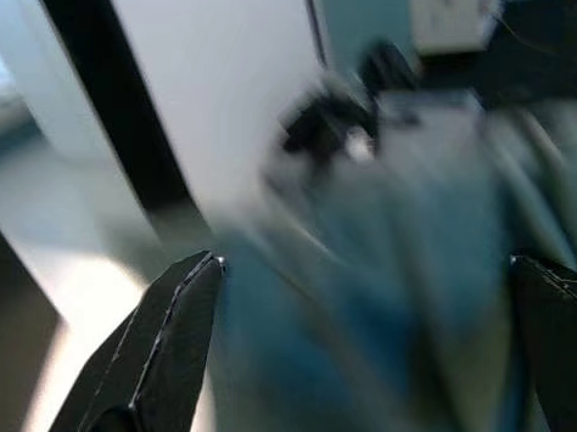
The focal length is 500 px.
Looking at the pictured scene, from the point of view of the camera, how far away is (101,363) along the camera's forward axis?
0.077m

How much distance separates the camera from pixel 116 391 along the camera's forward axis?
2.86 inches

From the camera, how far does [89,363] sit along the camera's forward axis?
0.080 metres

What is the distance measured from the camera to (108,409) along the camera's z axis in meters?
0.070

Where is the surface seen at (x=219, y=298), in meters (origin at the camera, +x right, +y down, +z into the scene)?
(-0.015, 0.018, 0.109)

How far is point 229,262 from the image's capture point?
0.118 m

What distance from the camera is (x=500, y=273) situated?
10.5cm

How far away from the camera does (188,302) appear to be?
0.091m

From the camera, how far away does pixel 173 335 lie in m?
0.084

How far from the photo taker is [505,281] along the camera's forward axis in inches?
4.11
